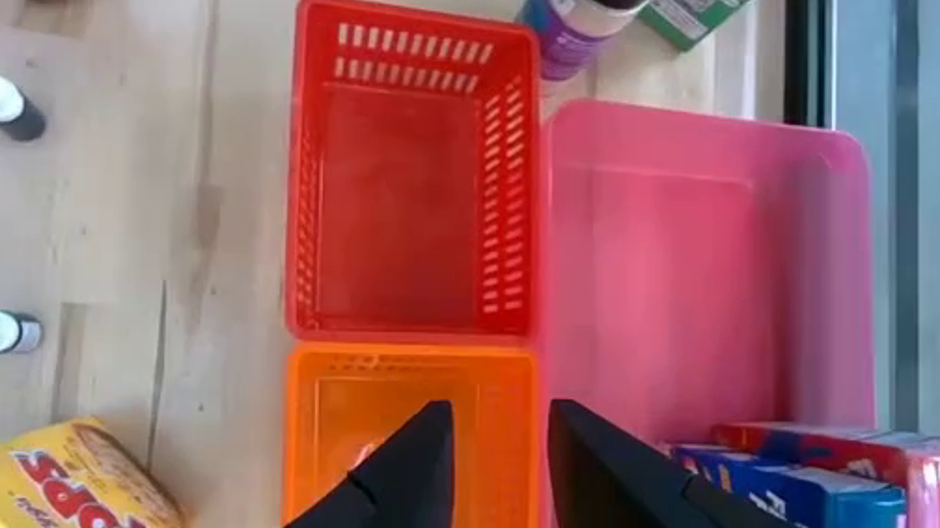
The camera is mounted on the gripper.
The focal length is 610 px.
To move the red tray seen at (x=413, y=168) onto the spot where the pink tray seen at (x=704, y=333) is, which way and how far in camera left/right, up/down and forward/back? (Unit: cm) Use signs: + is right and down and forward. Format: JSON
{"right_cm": 17.4, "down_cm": 8.9, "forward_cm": 3.8}
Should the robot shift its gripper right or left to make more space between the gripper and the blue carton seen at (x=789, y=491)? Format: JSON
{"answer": "left"}
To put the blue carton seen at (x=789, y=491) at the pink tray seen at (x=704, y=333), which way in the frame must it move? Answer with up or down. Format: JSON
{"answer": "up"}
